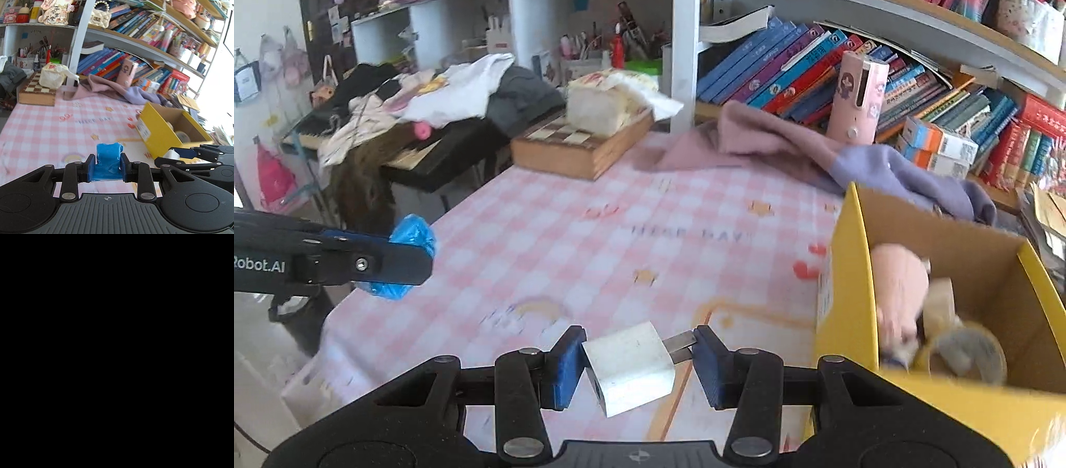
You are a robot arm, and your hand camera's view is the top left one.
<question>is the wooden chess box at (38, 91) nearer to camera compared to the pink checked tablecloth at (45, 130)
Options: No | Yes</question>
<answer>No</answer>
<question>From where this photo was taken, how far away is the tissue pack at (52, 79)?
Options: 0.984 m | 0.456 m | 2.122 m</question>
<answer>0.456 m</answer>
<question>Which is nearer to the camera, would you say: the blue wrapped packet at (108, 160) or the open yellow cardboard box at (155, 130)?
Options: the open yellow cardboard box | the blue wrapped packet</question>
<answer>the blue wrapped packet</answer>
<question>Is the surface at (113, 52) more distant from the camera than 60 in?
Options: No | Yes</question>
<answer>No</answer>
